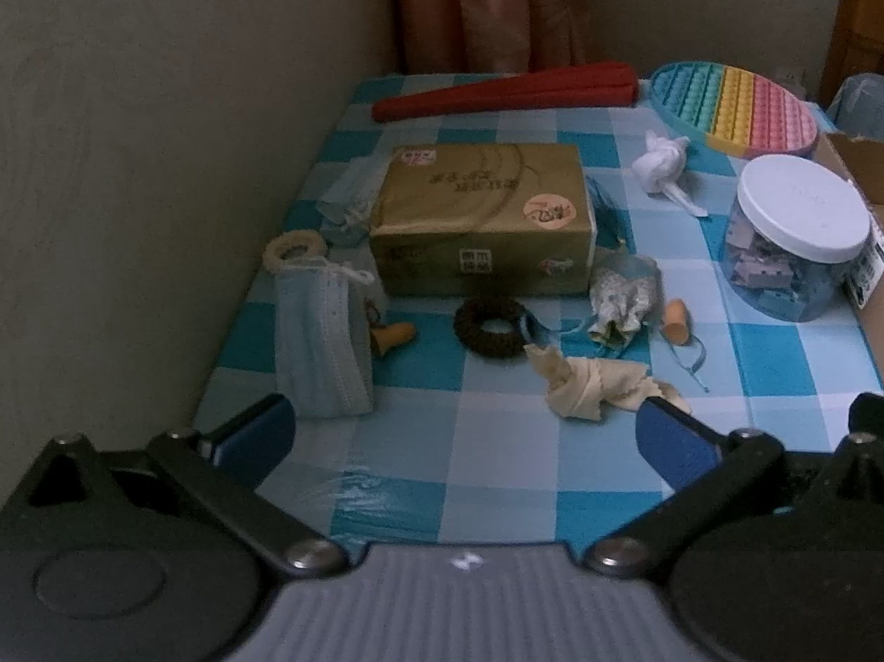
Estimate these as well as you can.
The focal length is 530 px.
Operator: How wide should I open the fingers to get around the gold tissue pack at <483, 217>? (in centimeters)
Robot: 13.5 centimeters
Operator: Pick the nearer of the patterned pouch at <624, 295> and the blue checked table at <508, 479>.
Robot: the blue checked table
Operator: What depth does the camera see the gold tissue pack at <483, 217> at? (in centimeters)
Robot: 31.0 centimeters
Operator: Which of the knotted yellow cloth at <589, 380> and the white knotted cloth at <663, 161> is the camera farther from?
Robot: the white knotted cloth
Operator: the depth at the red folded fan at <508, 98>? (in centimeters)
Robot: 51.8 centimeters
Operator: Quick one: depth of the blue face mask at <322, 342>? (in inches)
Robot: 10.7 inches
